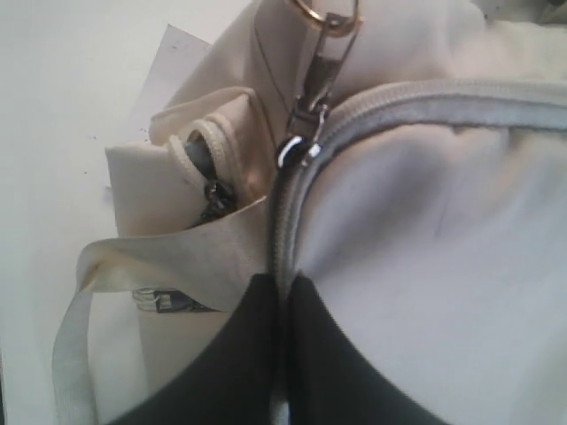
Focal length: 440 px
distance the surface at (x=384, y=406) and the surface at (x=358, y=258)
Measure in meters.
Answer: about 0.061 meters
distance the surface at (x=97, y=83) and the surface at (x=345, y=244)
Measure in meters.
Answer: about 0.195 meters
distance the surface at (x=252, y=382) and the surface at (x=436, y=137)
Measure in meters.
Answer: about 0.079 meters
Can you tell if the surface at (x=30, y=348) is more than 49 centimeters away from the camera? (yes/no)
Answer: no
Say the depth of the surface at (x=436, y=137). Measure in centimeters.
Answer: about 11.7 centimeters
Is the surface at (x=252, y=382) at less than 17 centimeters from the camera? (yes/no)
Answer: yes
